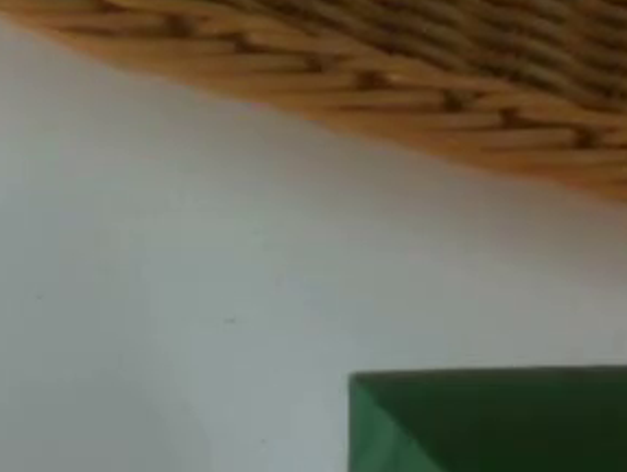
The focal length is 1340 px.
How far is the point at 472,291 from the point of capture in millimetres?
306

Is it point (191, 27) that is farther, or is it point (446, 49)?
point (446, 49)

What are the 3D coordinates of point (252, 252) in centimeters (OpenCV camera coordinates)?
(-1.4, 0.4, 30.3)

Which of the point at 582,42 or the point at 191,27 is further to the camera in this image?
the point at 582,42

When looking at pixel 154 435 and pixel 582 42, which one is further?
pixel 582 42

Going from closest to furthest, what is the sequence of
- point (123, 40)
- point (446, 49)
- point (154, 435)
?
point (123, 40) → point (154, 435) → point (446, 49)

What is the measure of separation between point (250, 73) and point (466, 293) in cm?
8.6

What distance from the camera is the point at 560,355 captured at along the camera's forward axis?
30.5 cm

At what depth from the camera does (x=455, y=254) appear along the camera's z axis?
30.8 cm

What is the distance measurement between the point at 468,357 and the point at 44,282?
0.315ft

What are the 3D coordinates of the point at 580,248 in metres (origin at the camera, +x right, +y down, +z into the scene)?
(0.060, 0.003, 0.312)

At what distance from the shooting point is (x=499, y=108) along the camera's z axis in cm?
25.0

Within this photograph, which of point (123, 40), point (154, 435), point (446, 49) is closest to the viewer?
point (123, 40)

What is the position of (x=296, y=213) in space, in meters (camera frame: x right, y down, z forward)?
(-0.004, -0.005, 0.307)

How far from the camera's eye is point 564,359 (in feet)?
1.001

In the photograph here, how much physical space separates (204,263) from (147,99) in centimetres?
4.1

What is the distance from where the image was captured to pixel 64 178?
30.2 centimetres

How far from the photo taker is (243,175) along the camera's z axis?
1.009ft

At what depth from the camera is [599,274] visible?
31.1cm

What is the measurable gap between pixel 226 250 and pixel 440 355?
0.053 m

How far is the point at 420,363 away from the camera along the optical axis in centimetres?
30.0

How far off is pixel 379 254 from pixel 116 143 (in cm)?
6.5

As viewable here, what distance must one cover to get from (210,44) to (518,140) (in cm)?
5.8
